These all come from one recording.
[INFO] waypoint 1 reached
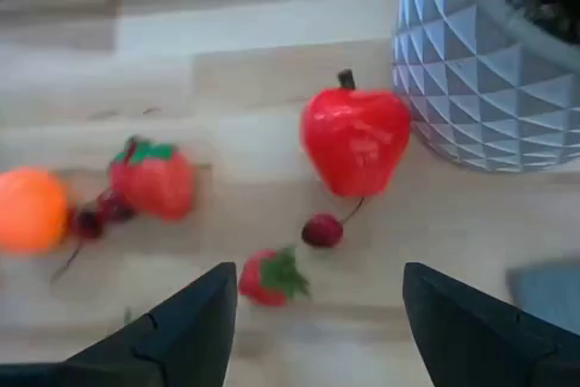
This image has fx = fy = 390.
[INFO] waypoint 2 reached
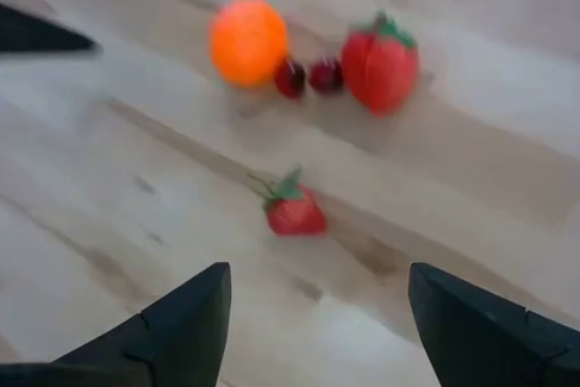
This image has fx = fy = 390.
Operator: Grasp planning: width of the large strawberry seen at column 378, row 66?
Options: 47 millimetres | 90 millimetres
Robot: 47 millimetres
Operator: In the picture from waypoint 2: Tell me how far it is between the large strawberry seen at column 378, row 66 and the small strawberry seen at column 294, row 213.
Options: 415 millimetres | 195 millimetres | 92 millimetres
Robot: 92 millimetres
